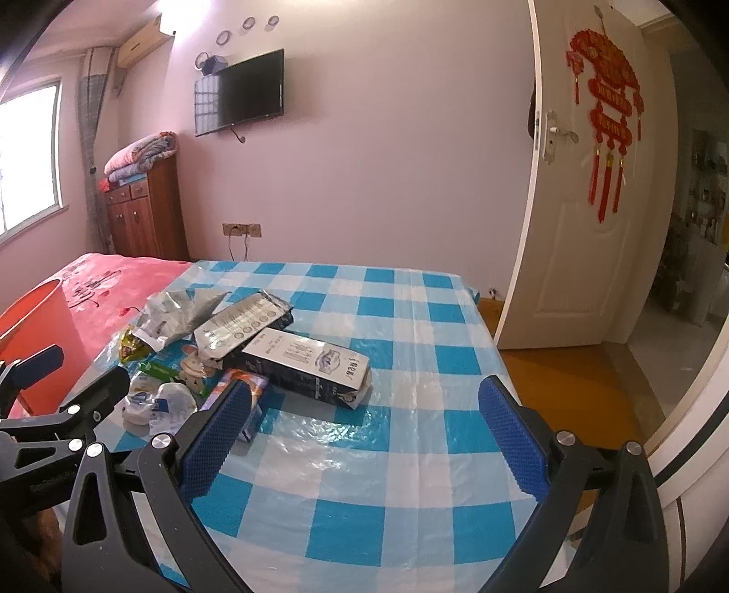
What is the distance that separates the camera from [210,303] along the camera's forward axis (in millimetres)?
320

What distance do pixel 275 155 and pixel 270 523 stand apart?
169.7cm

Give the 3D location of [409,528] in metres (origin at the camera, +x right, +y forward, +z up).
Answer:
(0.034, 0.167, -0.179)

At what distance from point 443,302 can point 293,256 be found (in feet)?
4.726

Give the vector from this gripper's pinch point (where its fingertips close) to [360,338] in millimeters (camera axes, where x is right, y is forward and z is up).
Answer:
(-11, 244, -12)

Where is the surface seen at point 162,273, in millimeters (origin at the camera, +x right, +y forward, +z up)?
(-698, 767, 98)

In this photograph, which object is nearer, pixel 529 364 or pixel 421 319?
pixel 421 319

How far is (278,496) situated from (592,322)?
159.1 centimetres

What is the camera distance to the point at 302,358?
283 mm

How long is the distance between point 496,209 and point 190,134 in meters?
2.083

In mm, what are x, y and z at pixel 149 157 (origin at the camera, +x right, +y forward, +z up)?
(-1501, 1298, 1000)

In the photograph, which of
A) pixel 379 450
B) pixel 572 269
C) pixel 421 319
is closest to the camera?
pixel 379 450

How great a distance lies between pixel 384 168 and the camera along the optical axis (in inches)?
52.45

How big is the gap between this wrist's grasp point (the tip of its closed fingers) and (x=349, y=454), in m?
0.144

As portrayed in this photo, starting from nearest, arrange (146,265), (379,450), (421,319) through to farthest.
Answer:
(379,450) < (421,319) < (146,265)

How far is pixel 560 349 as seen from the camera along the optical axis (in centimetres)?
124.4

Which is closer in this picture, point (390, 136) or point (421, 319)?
point (421, 319)

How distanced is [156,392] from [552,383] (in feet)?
4.591

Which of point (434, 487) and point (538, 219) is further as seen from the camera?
point (538, 219)

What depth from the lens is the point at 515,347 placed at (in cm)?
122.9

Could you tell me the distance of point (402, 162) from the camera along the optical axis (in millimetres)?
1293

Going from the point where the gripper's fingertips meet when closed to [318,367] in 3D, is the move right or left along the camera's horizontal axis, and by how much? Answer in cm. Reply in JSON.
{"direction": "left", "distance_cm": 5.0}

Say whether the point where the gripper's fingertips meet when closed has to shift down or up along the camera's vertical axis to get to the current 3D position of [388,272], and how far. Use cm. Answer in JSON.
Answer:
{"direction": "up", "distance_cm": 9.5}

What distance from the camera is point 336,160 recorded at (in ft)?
4.485

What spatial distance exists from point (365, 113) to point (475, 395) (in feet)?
4.598

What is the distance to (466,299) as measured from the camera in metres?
0.478

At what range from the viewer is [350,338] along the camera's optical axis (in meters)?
0.372
